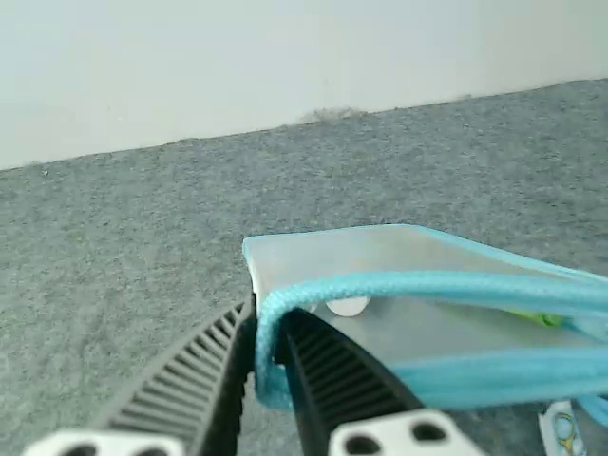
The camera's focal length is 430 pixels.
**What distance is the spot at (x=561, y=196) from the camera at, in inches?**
Somewhere near 13.4 in.

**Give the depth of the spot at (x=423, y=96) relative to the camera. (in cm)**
The spot at (x=423, y=96) sits about 47.4 cm away.

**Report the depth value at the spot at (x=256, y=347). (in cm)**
Around 11.9 cm.

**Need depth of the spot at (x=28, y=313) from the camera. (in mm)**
Close to 315 mm.

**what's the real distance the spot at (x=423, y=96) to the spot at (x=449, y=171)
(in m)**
Close to 0.132 m.

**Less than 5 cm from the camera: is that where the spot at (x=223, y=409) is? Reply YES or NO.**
NO.

